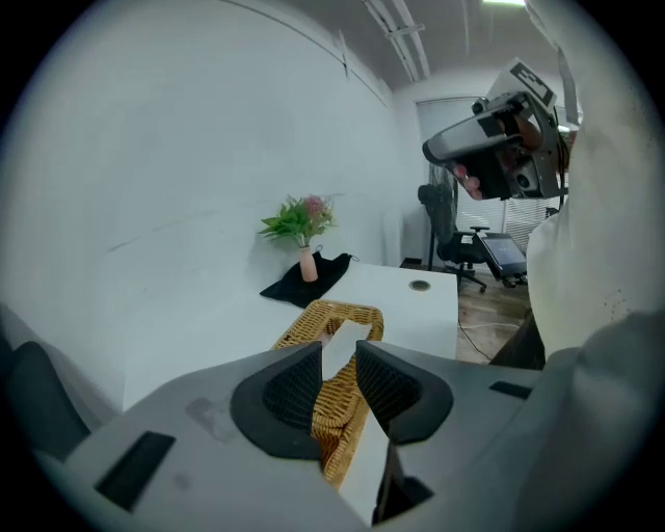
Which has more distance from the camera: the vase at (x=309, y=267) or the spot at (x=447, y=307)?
Of the spot at (x=447, y=307) and the vase at (x=309, y=267), the one sitting further away is the vase at (x=309, y=267).
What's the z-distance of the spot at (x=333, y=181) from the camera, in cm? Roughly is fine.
From the viewpoint of this photo, the spot at (x=333, y=181) is 79 cm away.
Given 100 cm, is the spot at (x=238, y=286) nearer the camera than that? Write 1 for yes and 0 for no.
1
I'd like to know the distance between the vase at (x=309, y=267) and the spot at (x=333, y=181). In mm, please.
A string stretched from the vase at (x=309, y=267) to the spot at (x=333, y=181) would measure 522 mm.
